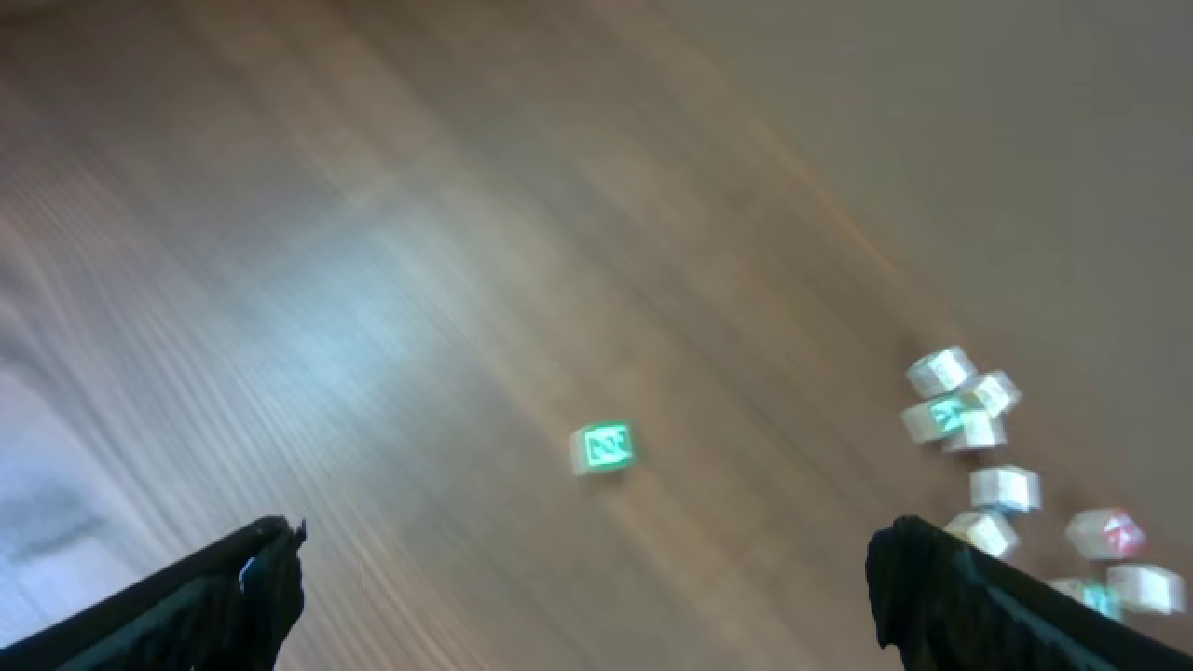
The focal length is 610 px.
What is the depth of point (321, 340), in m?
0.414
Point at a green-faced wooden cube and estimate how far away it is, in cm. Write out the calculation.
Position in the image: (603, 440)
Endpoints: (597, 423), (607, 470)
Size in the image = √((607 − 597)² + (470 − 423)²) = 48 px
Real size ≈ 3.3 cm
Distance = focal length × real size / size in the image = 610 × 3.3 / 48 = 41.9 cm
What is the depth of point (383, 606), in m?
0.370
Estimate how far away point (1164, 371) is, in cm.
47.9
